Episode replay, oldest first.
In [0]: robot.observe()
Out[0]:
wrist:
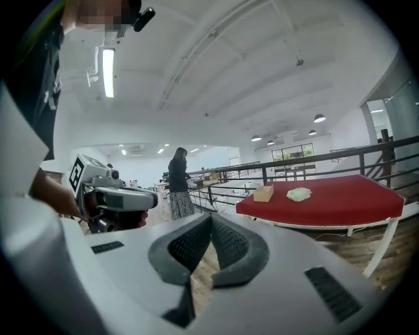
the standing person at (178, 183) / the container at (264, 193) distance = 1.44 meters
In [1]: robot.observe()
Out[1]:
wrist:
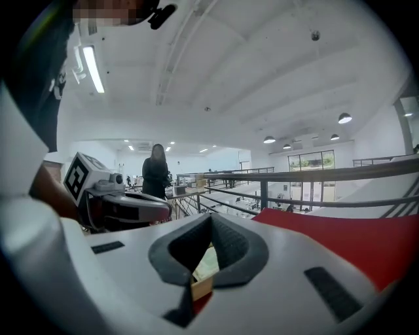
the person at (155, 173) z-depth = 1.43 meters
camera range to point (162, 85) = 2.14 meters
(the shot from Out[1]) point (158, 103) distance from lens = 2.86 meters
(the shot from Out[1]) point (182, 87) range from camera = 2.55 meters
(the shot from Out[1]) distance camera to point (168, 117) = 3.34 meters
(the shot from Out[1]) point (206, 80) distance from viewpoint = 2.41 meters
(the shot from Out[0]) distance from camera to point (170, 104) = 3.14 meters
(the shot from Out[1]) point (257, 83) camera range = 2.50 meters
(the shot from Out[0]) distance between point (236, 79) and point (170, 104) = 2.44 meters
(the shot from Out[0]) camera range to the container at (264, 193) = 0.68 meters
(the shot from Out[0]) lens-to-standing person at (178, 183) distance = 1.72 meters
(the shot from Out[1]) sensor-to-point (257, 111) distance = 3.90 meters
